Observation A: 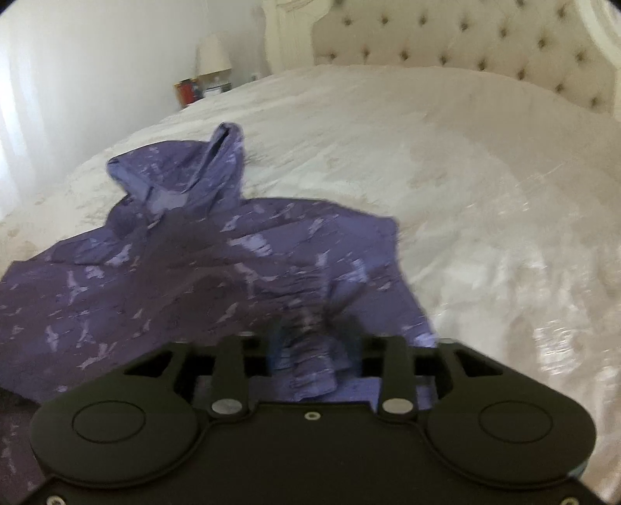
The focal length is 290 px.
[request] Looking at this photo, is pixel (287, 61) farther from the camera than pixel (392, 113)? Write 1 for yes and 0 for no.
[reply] 1
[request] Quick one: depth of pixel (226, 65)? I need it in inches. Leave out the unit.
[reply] 47.2
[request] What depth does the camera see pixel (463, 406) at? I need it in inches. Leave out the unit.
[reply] 2.1
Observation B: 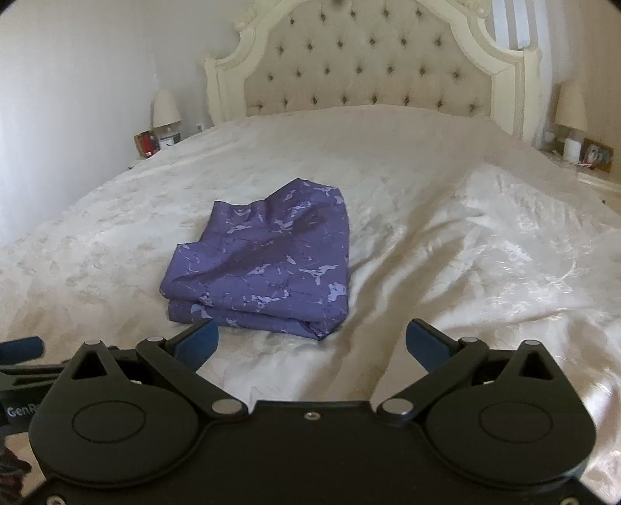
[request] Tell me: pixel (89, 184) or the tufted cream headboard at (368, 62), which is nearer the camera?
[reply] tufted cream headboard at (368, 62)
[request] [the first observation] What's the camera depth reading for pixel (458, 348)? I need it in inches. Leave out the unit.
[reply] 3.2
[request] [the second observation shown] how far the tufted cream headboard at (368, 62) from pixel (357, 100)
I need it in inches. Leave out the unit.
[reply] 7.9
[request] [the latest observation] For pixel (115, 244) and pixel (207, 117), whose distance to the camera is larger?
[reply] pixel (207, 117)
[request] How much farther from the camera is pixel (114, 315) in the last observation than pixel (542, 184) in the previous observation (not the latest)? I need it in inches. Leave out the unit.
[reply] 3.4
